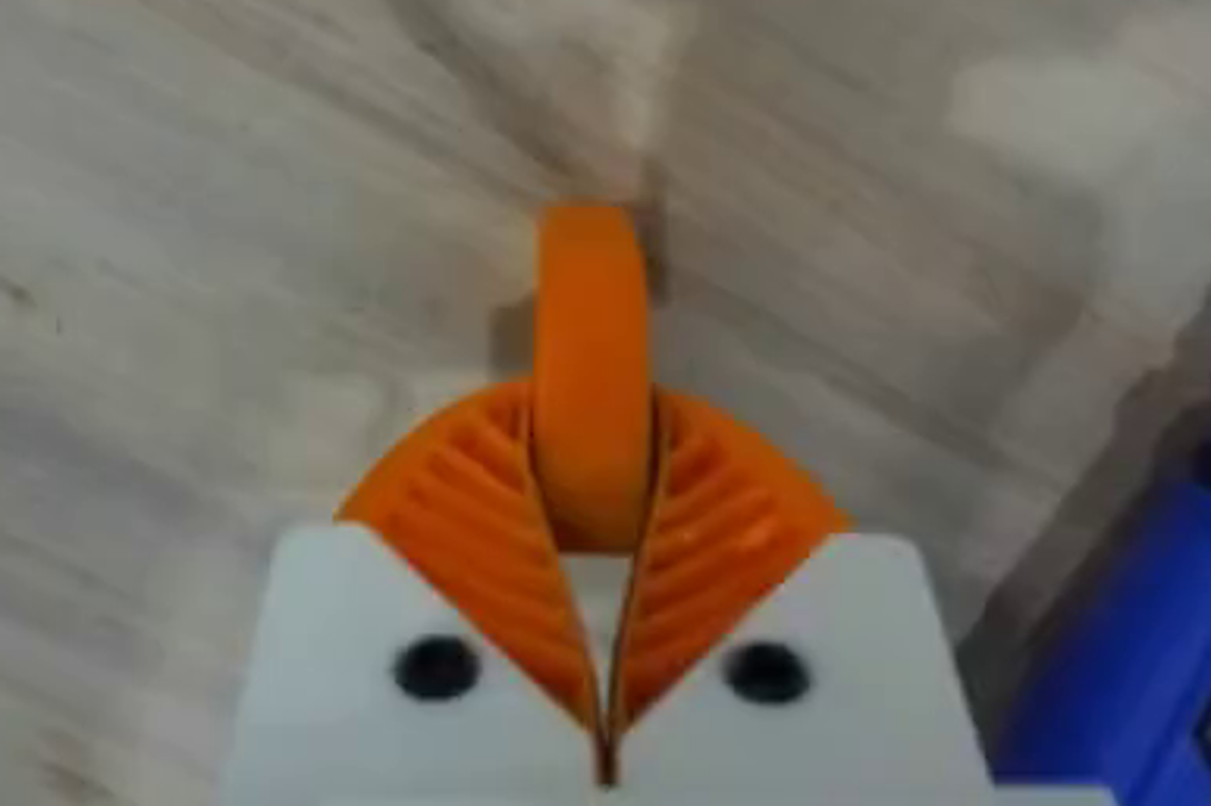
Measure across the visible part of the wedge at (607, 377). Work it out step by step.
Actual span ≈ 1.9 cm
Edge pixels: (531, 377), (650, 377)
Span in the image = 650 - 531 = 119 px
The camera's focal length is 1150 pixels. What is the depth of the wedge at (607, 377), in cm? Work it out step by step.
Distance = focal length · actual span / span in the image = 1150 · 1.9 / 119 = 18.4 cm
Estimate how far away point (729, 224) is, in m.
0.255
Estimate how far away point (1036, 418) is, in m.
0.268
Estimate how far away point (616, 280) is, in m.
0.194
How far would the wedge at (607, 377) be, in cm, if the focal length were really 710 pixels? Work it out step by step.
Distance = focal length · actual span / span in the image = 710 · 1.9 / 119 = 11.3 cm
